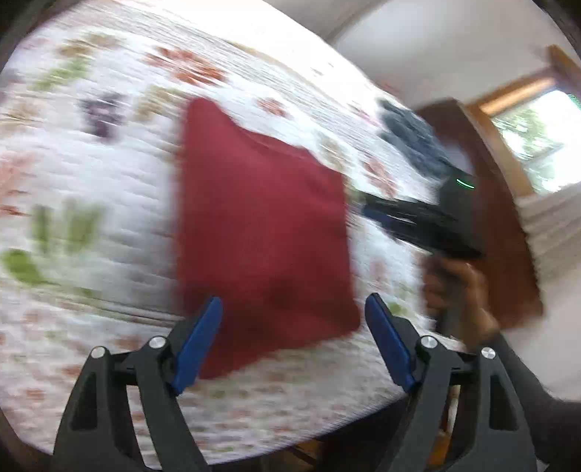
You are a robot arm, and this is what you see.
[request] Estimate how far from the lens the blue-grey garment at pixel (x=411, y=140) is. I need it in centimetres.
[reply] 96.2 cm.
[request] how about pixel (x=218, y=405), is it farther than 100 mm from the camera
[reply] Yep.
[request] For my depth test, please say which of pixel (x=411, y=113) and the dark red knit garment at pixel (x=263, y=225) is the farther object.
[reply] Pixel (x=411, y=113).
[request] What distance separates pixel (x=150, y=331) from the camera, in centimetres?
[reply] 13.9 cm.
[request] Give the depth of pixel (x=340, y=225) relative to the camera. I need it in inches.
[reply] 11.1 in.
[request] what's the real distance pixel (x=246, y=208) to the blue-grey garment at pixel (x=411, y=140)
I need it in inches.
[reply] 43.3 in.
